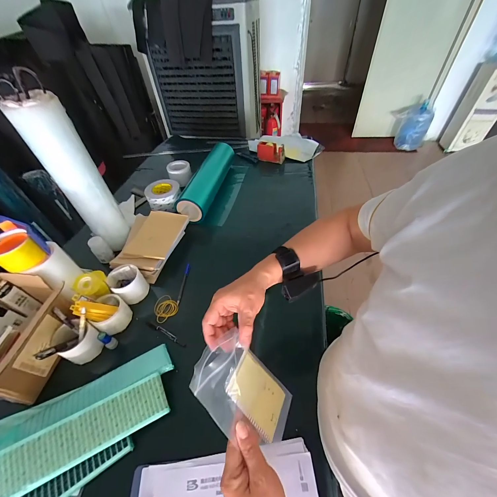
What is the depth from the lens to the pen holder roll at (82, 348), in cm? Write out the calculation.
Edges: (51, 344), (103, 344)
Real span across the view ~ 13.0 cm
Span in the image = 103 - 51 = 52 px
Focal length ~ 230 px
Depth = focal length * real span / span in the image = 230 * 13.0 / 52 = 57.5 cm
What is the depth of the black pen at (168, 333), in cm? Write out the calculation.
Edges: (147, 321), (185, 346)
Real span across the view ~ 12.0 cm
Span in the image = sqrt((185 - 147)**2 + (346 - 321)**2) = 45 px
Depth = focal length * real span / span in the image = 230 * 12.0 / 45 = 61.3 cm
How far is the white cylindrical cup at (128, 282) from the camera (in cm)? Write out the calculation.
Edges: (116, 267), (140, 302)
Real span across the view ~ 12.1 cm
Span in the image = sqrt((140 - 116)**2 + (302 - 267)**2) = 42 px
Depth = focal length * real span / span in the image = 230 * 12.1 / 42 = 66.3 cm
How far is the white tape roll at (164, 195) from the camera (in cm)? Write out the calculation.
Edges: (144, 193), (180, 192)
Real span across the view ~ 15.1 cm
Span in the image = sqrt((180 - 144)**2 + (193 - 192)**2) = 36 px
Depth = focal length * real span / span in the image = 230 * 15.1 / 36 = 96.5 cm
